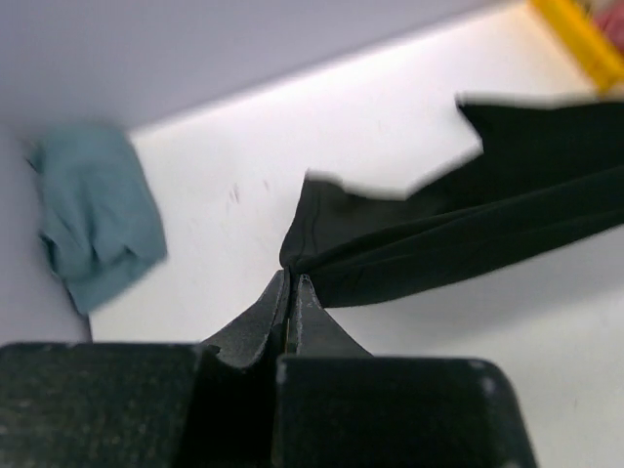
How far away does the surface at (467, 342) sit from the point where this was shot?

47.5 cm

Which is closest to the camera between the surface at (122, 136) and the surface at (552, 397)?

the surface at (552, 397)

What distance is the surface at (167, 278) from the camera at?

53.6 cm

